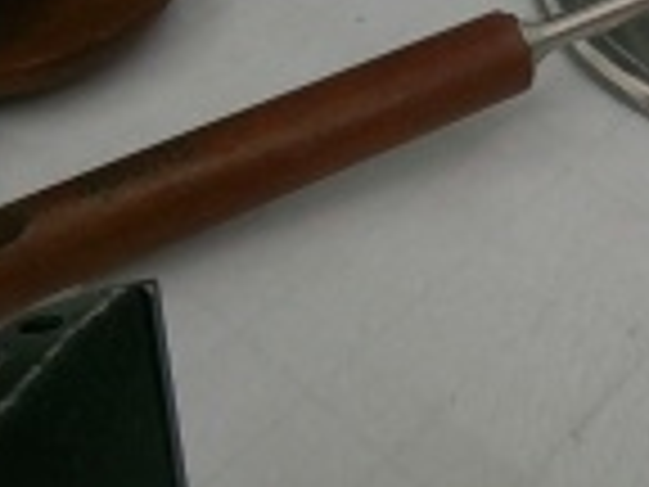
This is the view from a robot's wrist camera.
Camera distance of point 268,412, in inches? Estimated at 7 inches.
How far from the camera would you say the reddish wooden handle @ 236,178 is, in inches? 8 inches from the camera.
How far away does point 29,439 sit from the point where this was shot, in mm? Roughly 75 millimetres from the viewpoint.
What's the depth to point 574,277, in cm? It's 18 centimetres away.
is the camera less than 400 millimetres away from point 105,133 yes
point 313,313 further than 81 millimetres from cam yes
